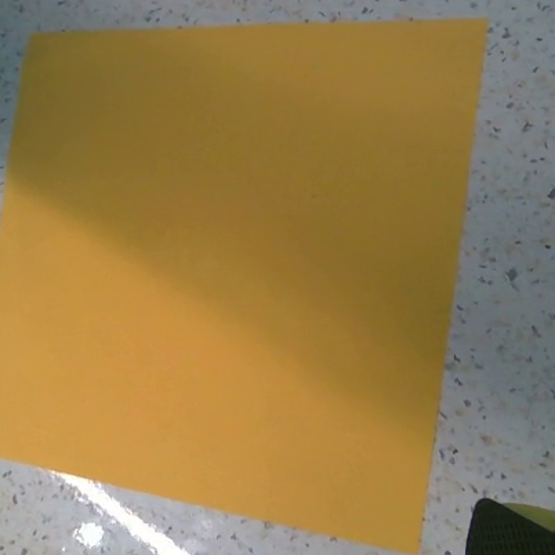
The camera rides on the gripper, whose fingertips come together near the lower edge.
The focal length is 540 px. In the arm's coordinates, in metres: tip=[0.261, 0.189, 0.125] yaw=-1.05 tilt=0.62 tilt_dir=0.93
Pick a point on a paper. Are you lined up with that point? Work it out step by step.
Paper: pixel (217, 325)
Spot straight below the gripper: (292, 450)
Offset right in the image ≈ -0.029 m
Offset up in the image ≈ 0.049 m
Image right, in the arm's axes = (cos(yaw), sin(yaw)) = (cos(-1.05), sin(-1.05)) = (0.498, -0.867)
Image up, in the arm's axes = (-sin(yaw), cos(yaw)) = (0.867, 0.498)
Move = offset right · image right + offset up · image up = -0.029 · (0.498, -0.867) + 0.049 · (0.867, 0.498) = (0.028, 0.050) m
Goal = tip + move = (0.261, 0.189) + (0.028, 0.050) = (0.289, 0.239) m
Distance to move = √(0.028² + 0.050²) = 0.057 m
Lined up (within 0.02 m)? 0.057 ≥ 0.02, so no
